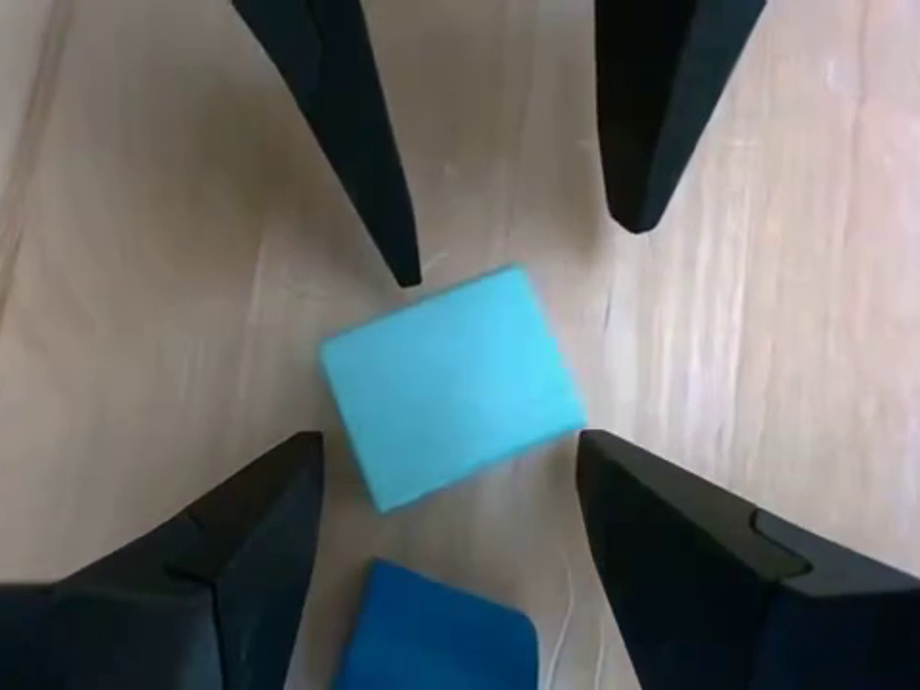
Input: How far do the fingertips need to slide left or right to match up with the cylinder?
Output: 0.3 cm left
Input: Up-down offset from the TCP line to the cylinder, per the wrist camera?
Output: 2.7 cm down
